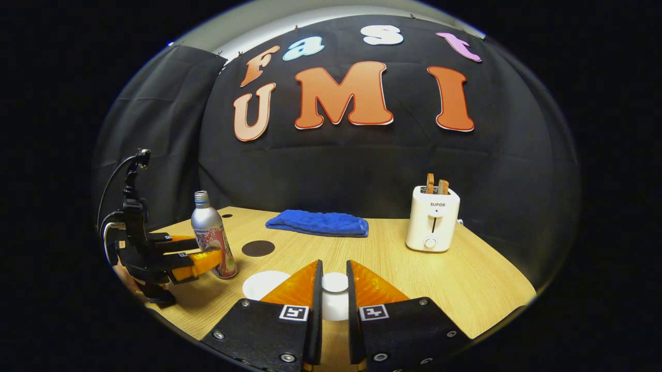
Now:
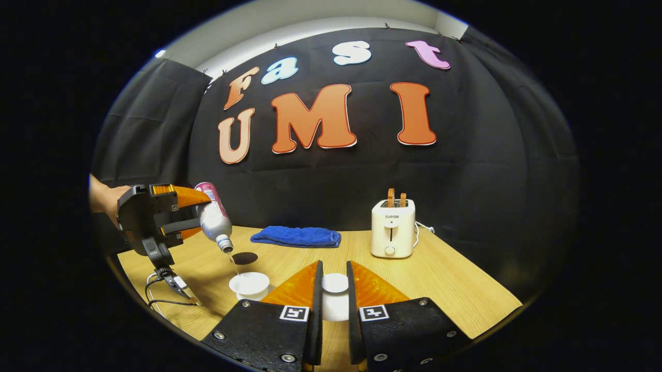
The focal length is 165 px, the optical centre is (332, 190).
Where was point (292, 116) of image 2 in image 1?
[320, 90]
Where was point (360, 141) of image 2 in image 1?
[396, 120]
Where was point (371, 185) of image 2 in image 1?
[405, 169]
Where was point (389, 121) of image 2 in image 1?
[426, 103]
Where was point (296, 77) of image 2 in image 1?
[322, 54]
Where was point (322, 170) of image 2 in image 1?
[352, 149]
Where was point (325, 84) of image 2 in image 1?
[356, 61]
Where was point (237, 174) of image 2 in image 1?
[253, 152]
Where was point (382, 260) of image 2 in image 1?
[419, 254]
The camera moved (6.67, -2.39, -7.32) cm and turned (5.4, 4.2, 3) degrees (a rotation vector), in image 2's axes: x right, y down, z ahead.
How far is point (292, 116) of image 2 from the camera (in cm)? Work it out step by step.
Match in image 1: (320, 90)
Lens distortion: too large to triangulate
Depth by eye ≈ 70.0 cm
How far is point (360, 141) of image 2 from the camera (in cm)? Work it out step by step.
Match in image 1: (396, 120)
Lens distortion: too large to triangulate
Depth by eye ≈ 62.8 cm
